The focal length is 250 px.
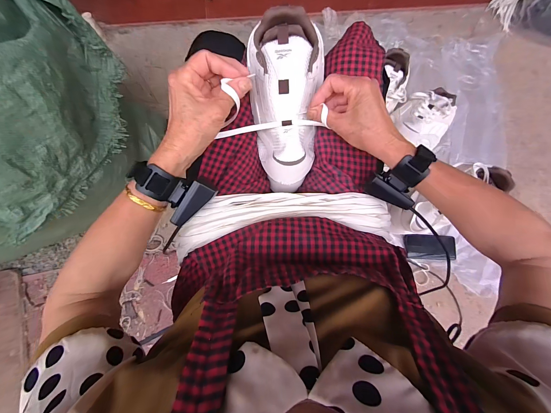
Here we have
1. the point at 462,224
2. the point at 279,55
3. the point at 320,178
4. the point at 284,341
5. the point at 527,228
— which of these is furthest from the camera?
the point at 320,178

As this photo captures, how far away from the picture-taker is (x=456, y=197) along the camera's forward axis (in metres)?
0.292

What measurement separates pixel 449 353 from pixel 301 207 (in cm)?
23.9

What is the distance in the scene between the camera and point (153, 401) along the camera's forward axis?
0.542 ft

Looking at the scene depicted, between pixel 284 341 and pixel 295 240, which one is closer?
pixel 284 341

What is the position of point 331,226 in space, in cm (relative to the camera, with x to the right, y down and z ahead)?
(7.7, 2.7, 33.8)

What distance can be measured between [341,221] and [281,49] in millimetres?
260

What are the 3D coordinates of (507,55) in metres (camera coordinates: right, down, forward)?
(0.836, -0.544, 0.889)

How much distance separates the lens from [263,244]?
1.042 feet

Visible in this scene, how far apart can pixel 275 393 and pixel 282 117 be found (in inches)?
13.16

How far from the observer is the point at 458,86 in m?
0.768

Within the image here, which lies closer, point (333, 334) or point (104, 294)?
point (333, 334)

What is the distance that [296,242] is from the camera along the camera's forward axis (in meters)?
0.317

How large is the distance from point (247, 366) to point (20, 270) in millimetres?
904

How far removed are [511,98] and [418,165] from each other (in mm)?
926

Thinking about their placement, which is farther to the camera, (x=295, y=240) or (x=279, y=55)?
(x=279, y=55)

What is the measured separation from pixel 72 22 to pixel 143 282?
643mm

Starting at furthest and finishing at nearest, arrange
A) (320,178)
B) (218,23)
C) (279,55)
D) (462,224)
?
1. (218,23)
2. (320,178)
3. (279,55)
4. (462,224)

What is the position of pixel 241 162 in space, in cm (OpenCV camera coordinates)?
(-5.3, -6.9, 39.8)

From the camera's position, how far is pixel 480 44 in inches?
33.40

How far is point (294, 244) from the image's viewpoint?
0.316 metres

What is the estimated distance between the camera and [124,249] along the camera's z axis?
0.296 metres

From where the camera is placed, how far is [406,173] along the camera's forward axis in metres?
0.316
